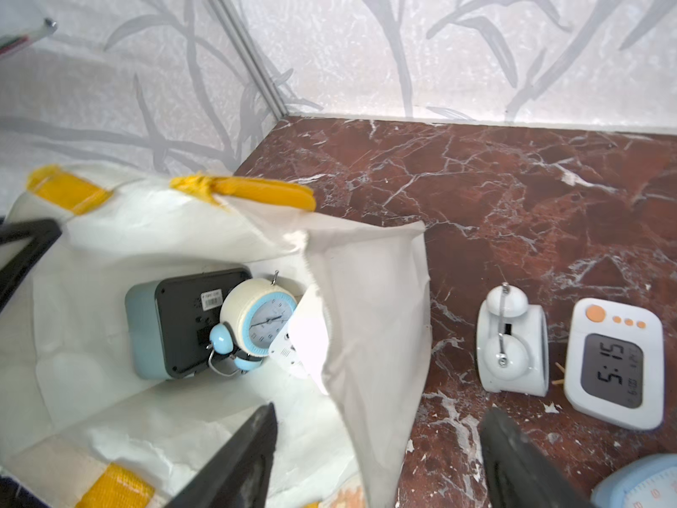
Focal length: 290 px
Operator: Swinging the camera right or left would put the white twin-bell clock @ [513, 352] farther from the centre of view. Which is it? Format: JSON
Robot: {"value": "left"}
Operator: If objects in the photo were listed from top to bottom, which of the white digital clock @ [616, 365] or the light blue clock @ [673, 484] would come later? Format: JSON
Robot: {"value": "the light blue clock"}
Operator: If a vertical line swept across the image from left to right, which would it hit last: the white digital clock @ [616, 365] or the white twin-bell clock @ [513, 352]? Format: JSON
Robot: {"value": "the white digital clock"}
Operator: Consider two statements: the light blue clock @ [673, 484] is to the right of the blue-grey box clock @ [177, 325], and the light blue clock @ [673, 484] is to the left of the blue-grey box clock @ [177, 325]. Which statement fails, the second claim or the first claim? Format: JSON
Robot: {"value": "the second claim"}
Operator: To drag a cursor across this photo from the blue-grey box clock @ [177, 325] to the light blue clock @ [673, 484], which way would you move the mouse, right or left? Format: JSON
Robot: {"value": "right"}
